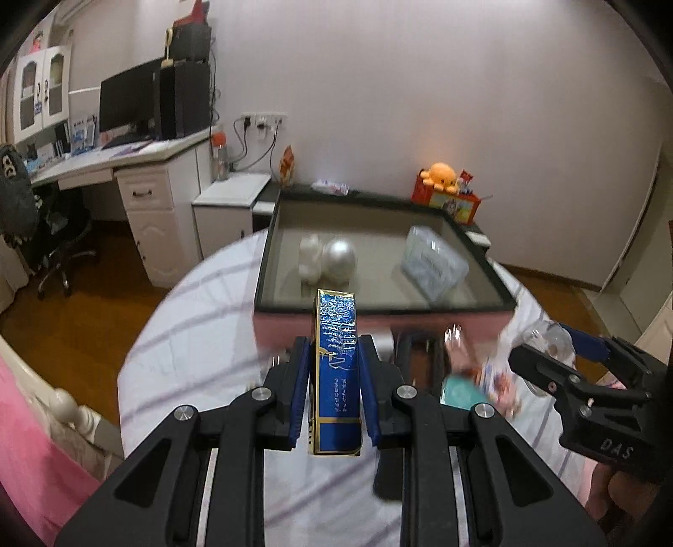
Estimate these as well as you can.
Which of these is closer to the viewer: the spot at x=359, y=285 or the spot at x=273, y=469?
A. the spot at x=273, y=469
B. the spot at x=359, y=285
A
Which of these is closer to the viewer: the spot at x=385, y=466 or the spot at x=220, y=245?
A. the spot at x=385, y=466
B. the spot at x=220, y=245
A
Which of these is closer to the viewer: the spot at x=408, y=123 or the spot at x=354, y=174?
A. the spot at x=354, y=174
B. the spot at x=408, y=123
B
From the viewpoint of this shot, is the spot at x=251, y=221 under 300cm away?
A. No
B. Yes
B
